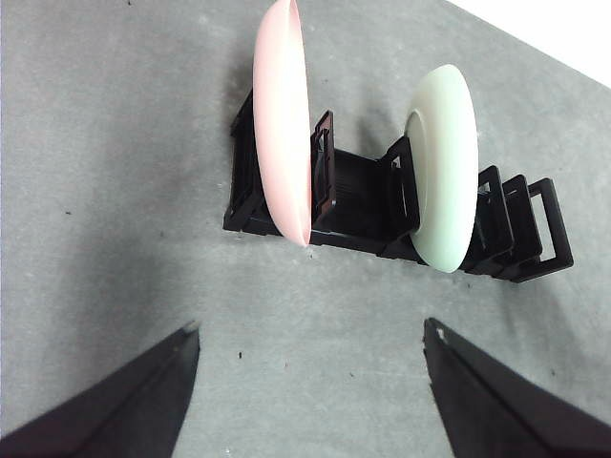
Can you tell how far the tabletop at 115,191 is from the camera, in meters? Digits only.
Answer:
0.370
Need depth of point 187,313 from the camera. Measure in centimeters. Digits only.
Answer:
36.0
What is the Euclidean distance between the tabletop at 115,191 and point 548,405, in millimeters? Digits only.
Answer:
365
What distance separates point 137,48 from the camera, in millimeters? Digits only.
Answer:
434
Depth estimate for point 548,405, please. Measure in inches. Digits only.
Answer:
3.1
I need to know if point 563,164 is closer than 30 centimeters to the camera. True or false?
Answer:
False.
